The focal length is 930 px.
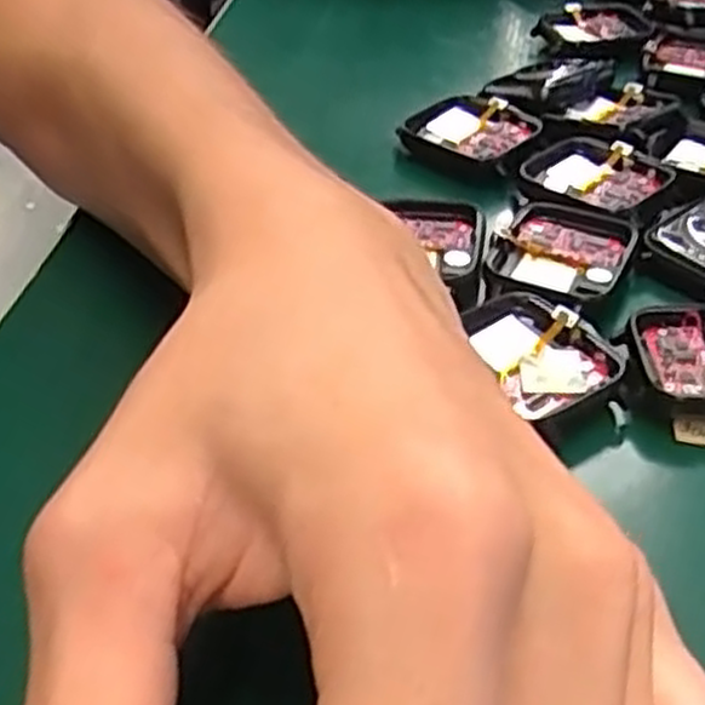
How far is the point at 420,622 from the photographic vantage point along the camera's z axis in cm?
10.0

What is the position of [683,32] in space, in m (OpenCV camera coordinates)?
(0.136, -0.131, 0.377)

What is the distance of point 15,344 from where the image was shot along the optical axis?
0.262m

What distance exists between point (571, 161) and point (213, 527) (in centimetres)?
21.2

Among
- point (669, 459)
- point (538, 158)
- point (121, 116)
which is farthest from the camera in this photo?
point (538, 158)

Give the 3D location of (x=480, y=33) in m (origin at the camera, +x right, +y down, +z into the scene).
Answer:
(0.057, -0.142, 0.415)

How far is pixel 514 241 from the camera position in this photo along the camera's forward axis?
0.876ft

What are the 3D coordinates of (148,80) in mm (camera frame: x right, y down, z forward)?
(-53, -71, 246)

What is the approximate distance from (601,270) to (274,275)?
0.403 ft

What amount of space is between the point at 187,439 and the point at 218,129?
3.90 inches

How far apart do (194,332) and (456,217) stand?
0.143 metres

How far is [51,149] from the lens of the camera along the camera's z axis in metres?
0.287

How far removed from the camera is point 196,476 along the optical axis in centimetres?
13.4

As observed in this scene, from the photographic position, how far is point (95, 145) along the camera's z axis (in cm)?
25.7

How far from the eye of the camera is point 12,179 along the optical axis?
5.980ft

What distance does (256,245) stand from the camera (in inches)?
6.78

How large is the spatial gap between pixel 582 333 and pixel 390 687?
0.149m

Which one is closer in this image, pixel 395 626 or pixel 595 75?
pixel 395 626

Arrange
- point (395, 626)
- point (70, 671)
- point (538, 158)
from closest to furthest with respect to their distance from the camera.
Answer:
point (395, 626) < point (70, 671) < point (538, 158)

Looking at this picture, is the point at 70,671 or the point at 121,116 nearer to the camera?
the point at 70,671

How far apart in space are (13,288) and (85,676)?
5.807 feet

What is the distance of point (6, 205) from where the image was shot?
1825 mm
